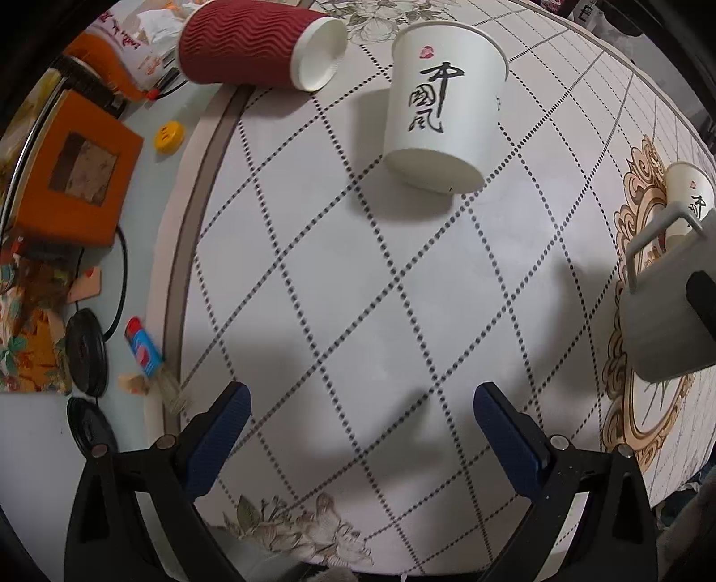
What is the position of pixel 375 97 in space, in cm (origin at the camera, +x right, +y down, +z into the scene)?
(1.1, -14.6, 15.5)

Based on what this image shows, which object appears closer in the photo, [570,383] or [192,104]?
[570,383]

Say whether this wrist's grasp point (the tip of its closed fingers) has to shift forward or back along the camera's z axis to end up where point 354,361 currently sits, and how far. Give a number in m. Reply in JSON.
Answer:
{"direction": "forward", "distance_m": 0.022}

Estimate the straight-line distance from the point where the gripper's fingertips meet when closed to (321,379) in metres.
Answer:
0.033

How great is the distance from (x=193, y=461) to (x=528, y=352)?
175 mm

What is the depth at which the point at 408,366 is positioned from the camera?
150mm

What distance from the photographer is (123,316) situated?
0.570ft

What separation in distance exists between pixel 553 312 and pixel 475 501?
0.140 metres

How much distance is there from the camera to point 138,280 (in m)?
0.172

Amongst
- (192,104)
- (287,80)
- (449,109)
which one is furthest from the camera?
(192,104)

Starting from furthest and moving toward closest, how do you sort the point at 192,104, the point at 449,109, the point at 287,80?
1. the point at 192,104
2. the point at 287,80
3. the point at 449,109

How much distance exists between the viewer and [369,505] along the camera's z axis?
0.150 metres

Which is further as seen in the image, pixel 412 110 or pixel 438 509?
pixel 438 509

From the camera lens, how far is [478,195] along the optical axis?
14.9 centimetres

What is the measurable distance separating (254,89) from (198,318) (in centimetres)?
18.7

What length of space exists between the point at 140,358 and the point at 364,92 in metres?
0.258

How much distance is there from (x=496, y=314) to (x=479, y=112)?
0.111m

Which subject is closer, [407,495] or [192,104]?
[407,495]

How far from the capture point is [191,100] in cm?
17.3

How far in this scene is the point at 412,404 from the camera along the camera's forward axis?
15.0 cm

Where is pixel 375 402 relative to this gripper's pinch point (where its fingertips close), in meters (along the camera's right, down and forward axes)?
(0.009, 0.022, 0.021)

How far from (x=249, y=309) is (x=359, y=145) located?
0.408ft

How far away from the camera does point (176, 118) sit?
17.4 centimetres

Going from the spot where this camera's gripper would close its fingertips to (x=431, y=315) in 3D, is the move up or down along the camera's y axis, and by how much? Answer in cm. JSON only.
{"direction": "up", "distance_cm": 2.8}

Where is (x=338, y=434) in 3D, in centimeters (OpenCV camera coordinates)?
(-1.3, 7.8, 15.2)

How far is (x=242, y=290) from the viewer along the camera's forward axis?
0.159 metres

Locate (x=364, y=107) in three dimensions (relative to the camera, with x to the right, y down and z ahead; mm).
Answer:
(3, -136, 156)
